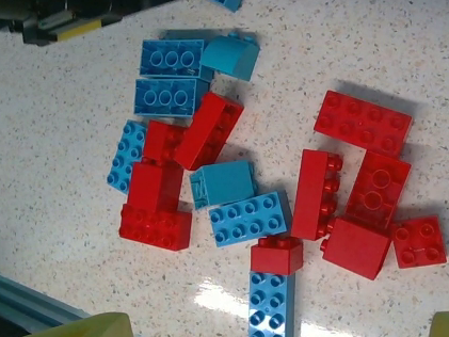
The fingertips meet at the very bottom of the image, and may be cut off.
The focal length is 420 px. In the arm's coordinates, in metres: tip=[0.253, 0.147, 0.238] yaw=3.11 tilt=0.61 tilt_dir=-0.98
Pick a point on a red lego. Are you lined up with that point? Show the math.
Red lego: pixel (320, 166)
Spot straight below the gripper: (392, 235)
Gap right in the image ≈ -0.049 m
Gap up in the image ≈ 0.047 m
Image right, in the arm's axes = (cos(yaw), sin(yaw)) = (cos(3.11), sin(3.11)) = (-1.000, 0.032)
Image up, in the arm's axes = (-sin(yaw), cos(yaw)) = (-0.032, -1.000)
Move = gap right × image right + gap up × image up = -0.049 × (-1.000, 0.032) + 0.047 × (-0.032, -1.000) = (0.047, -0.049) m
New position = tip + move = (0.253, 0.147) + (0.047, -0.049) = (0.300, 0.098) m
Length of the move = √(0.047² + (-0.049)²) = 0.068 m
Lined up (within 0.02 m)? 0.068 ≥ 0.02, so no
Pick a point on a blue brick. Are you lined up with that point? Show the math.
Blue brick: pixel (273, 292)
Spot straight below the gripper: (392, 235)
Gap right in the image ≈ -0.092 m
Gap up in the image ≈ -0.048 m
Image right, in the arm's axes = (cos(yaw), sin(yaw)) = (cos(3.11), sin(3.11)) = (-1.000, 0.032)
Image up, in the arm's axes = (-sin(yaw), cos(yaw)) = (-0.032, -1.000)
Move = gap right × image right + gap up × image up = -0.092 × (-1.000, 0.032) + (-0.048) × (-0.032, -1.000) = (0.094, 0.045) m
New position = tip + move = (0.253, 0.147) + (0.094, 0.045) = (0.347, 0.192) m
Length of the move = √(0.094² + 0.045²) = 0.104 m
Lined up (within 0.02 m)? 0.104 ≥ 0.02, so no
